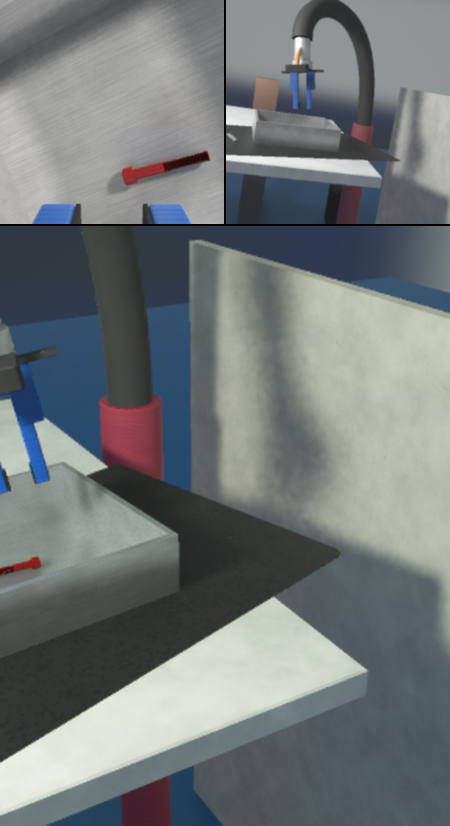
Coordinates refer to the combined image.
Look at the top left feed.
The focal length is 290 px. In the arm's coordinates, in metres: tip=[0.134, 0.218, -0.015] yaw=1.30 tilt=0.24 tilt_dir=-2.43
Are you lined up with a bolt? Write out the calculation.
Bolt: at (161, 167)
Spot straight below the gripper: (136, 174)
Error right in the picture ≈ 0.016 m
Error up in the picture ≈ 0.005 m
Picture right, in the arm's axes = (cos(yaw), sin(yaw)) = (cos(1.30), sin(1.30)) = (0.267, 0.964)
Picture up, in the arm's axes = (-sin(yaw), cos(yaw)) = (-0.964, 0.267)
Move = error right * picture right + error up * picture up = 0.016 * (0.267, 0.964) + 0.005 * (-0.964, 0.267) = (-0.001, 0.017) m
Target = tip + move = (0.134, 0.218) + (-0.001, 0.017) = (0.133, 0.235) m
Distance to move = sqrt((-0.001)^2 + 0.017^2) = 0.017 m
Lined up (within 0.02 m)? 0.017 < 0.02, so yes
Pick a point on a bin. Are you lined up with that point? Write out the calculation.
Bin: at (137, 100)
Spot straight below the gripper: (136, 174)
Error right in the picture ≈ -0.001 m
Error up in the picture ≈ 0.048 m
Picture right, in the arm's axes = (cos(yaw), sin(yaw)) = (cos(1.30), sin(1.30)) = (0.267, 0.964)
Picture up, in the arm's axes = (-sin(yaw), cos(yaw)) = (-0.964, 0.267)
Move = error right * picture right + error up * picture up = -0.001 * (0.267, 0.964) + 0.048 * (-0.964, 0.267) = (-0.047, 0.012) m
Target = tip + move = (0.134, 0.218) + (-0.047, 0.012) = (0.087, 0.230) m
Distance to move = sqrt((-0.047)^2 + 0.012^2) = 0.049 m
Lined up (within 0.02 m)? 0.049 >= 0.02, so no
